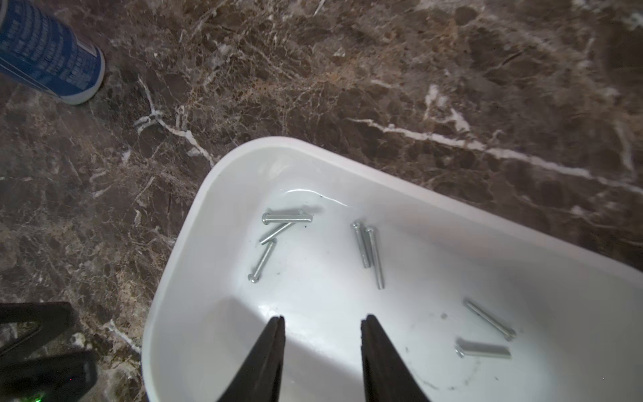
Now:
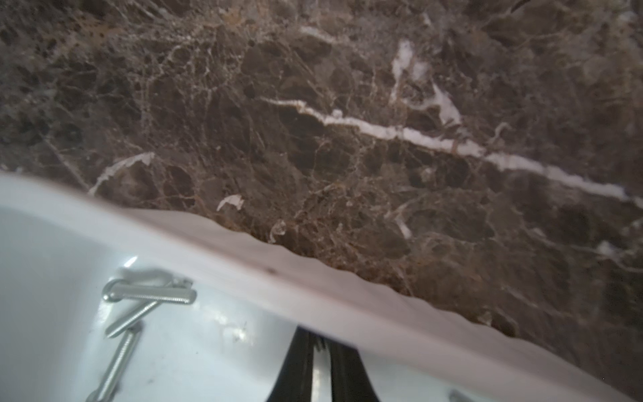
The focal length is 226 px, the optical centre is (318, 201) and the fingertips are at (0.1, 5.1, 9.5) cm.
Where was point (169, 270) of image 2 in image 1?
[298, 207]
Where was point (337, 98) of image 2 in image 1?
[391, 117]
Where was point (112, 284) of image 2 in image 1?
[266, 214]
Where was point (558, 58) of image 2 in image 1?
[535, 90]
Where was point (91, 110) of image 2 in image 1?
[257, 126]
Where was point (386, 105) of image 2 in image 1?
[421, 121]
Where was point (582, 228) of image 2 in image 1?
[559, 197]
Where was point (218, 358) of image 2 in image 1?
[318, 261]
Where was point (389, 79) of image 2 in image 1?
[423, 106]
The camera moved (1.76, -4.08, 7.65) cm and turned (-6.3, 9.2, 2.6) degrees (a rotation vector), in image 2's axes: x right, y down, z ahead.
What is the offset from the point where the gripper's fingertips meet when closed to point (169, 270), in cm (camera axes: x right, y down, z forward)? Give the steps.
In image 1: (298, 207)
Lens distortion: small
With the camera's turn undone = (298, 207) rotated by (6.3, -9.2, -2.6) degrees = (260, 184)
Parallax in x = 260 - 169 = 91 px
Pixels from centre = 260 - 318 = -58 px
Depth = (focal length · move right - pixels from centre · move ahead) / parallax = (226 · 1.76 - (-58) · 7.65) / 91 = (397.76 - (-443.7)) / 91 = 841.46 / 91 = 9.2 cm
Right of the camera ≈ -6.1 cm
Down from the camera ≈ 2.6 cm
Offset = (right, down, depth) - fingertips = (-6.1, 2.6, 9.2) - (0.1, 5.1, 9.5) = (-6.2, -2.5, -0.3) cm
Would the fingertips close on that exact spot? no
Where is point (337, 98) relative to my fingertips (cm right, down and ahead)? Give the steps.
In image 1: (391, 117)
Lens distortion: small
With the camera's turn undone = (391, 117) rotated by (6.3, -9.2, -2.6) degrees = (351, 89)
Parallax in x = 351 - 337 = 14 px
Pixels from centre = 351 - 318 = 33 px
Depth = (focal length · move right - pixels from centre · move ahead) / parallax = (226 · 1.76 - 33 · 7.65) / 14 = (397.76 - 252.45) / 14 = 145.31 / 14 = 10.4 cm
Right of the camera ≈ 0.8 cm
Down from the camera ≈ -4.4 cm
Offset = (right, down, depth) - fingertips = (0.8, -4.4, 10.4) - (0.1, 5.1, 9.5) = (0.7, -9.5, 0.9) cm
Would the fingertips close on that exact spot? no
